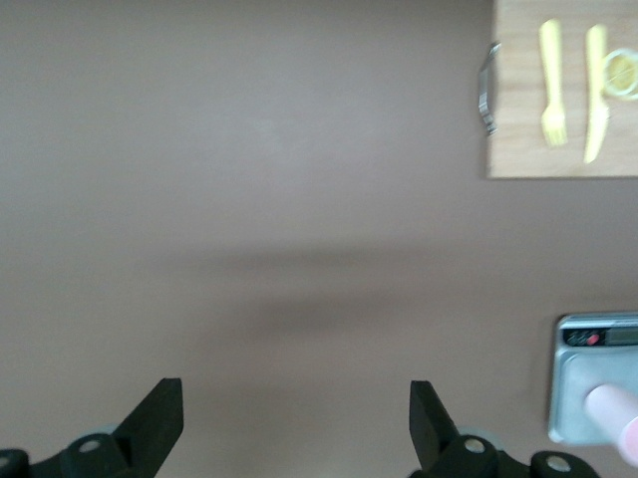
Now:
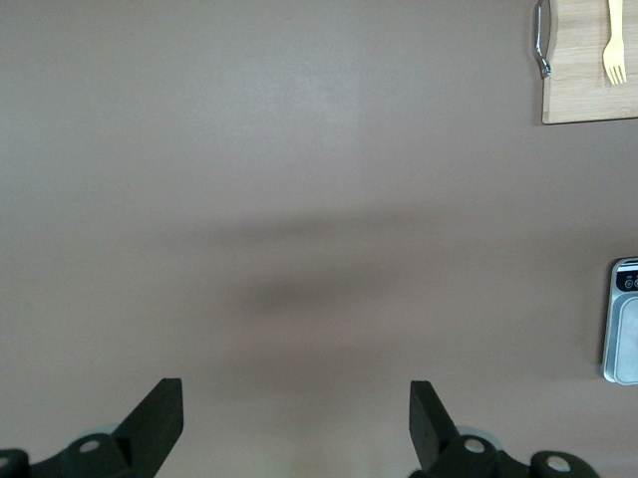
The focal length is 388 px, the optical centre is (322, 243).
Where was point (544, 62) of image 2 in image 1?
[489, 120]
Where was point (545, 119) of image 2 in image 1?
[489, 174]
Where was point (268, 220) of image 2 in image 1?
[214, 256]
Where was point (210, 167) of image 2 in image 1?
[160, 201]
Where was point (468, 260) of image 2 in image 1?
[413, 307]
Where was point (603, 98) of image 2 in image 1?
[543, 157]
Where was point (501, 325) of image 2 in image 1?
[447, 375]
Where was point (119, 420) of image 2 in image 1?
on the gripper
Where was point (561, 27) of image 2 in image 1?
[505, 89]
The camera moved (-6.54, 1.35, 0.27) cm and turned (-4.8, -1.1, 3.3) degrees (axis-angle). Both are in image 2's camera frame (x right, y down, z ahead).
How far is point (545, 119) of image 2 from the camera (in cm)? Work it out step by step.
Match in image 1: (489, 174)
Lens distortion: small
Corrected for the turn = (489, 174) rotated by (4.8, 1.1, -3.3) degrees = (496, 129)
Disparity in x = 496 − 545 = -49 px
Pixels from centre = 496 − 322 = 174 px
Depth = (focal length × move right − pixels from centre × move ahead) / disparity = (388 × (-6.54) − 174 × 0.27) / (-49) = (-2537.52 − 46.98) / (-49) = -2584.5 / (-49) = 52.7 cm
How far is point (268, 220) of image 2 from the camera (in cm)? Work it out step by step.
Match in image 1: (214, 256)
Lens distortion: small
Corrected for the turn = (214, 256) rotated by (4.8, 1.1, -3.3) degrees = (222, 229)
Disparity in x = 222 − 268 = -46 px
Pixels from centre = 222 − 322 = -100 px
Depth = (focal length × move right − pixels from centre × move ahead) / disparity = (388 × (-6.54) − (-100) × 0.27) / (-46) = (-2537.52 − (-27)) / (-46) = -2510.52 / (-46) = 54.6 cm
